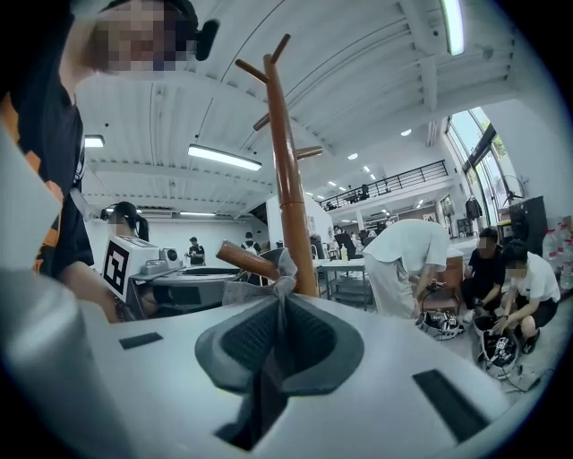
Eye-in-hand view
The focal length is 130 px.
1. What depth does the camera see the slanted peg located at (252, 260) at in metres? Round it.
0.1 m
2. Roughly how far is the cap located at (285, 284) from point (207, 192) in the actual scene in metres? Round it.
4.2 m
3. Order the cap located at (285, 284) and point (207, 192) by distance to the camera: which is closest?
The cap located at (285, 284)
4. What's the camera's distance to point (348, 220) in metres? Round it.
5.7 m
